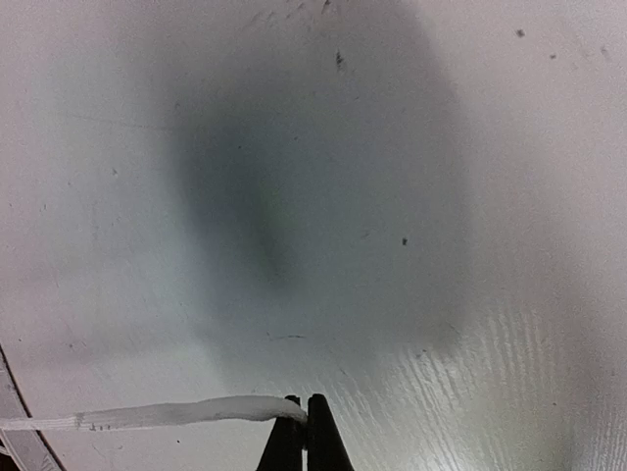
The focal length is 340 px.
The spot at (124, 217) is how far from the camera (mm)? Depth: 127 mm.
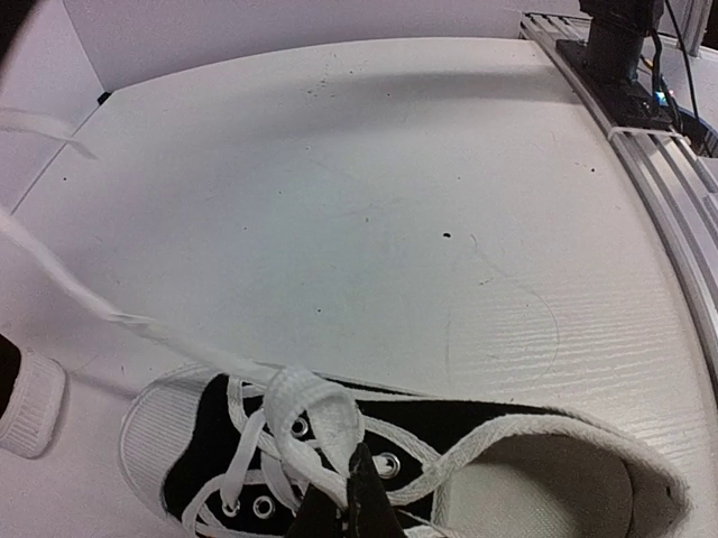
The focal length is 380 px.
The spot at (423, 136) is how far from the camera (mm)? Depth: 315 mm.
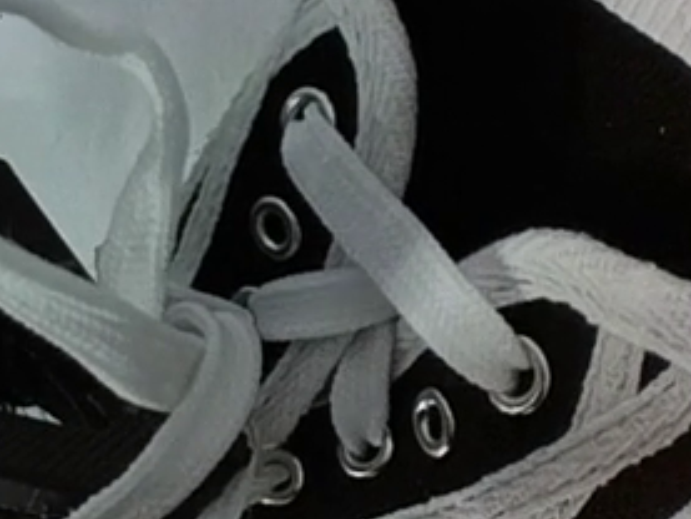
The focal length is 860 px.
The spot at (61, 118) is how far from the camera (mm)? Depth: 339 mm.
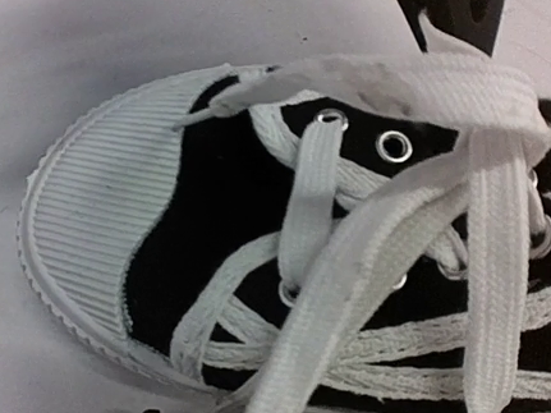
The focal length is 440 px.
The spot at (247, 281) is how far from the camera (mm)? Depth: 84 mm.
